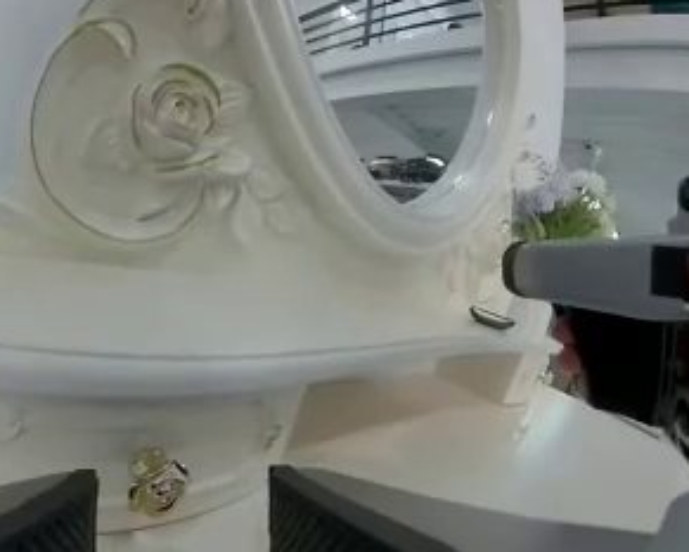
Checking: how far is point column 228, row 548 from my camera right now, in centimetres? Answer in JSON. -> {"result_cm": 13.1}
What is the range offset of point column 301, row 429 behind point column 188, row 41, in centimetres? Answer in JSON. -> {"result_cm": 5.5}
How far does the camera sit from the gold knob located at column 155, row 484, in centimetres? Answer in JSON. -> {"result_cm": 11.2}
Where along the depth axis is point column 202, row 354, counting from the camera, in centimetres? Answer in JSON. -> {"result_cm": 10.4}
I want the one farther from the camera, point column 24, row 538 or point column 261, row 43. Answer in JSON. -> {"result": "point column 261, row 43"}
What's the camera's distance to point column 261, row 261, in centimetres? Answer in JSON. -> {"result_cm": 27.8}
